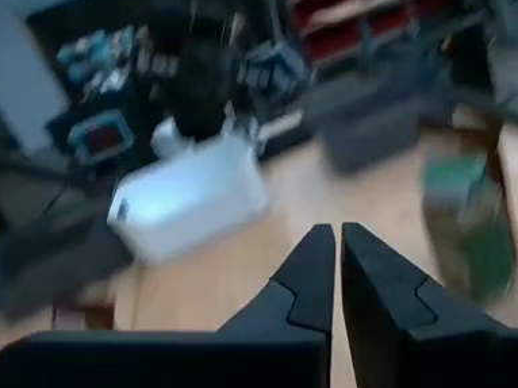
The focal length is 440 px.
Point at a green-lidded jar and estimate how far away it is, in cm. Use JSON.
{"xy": [467, 218], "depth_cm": 26.9}
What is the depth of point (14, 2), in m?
3.934
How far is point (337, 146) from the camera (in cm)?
56.0
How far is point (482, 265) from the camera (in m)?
0.283
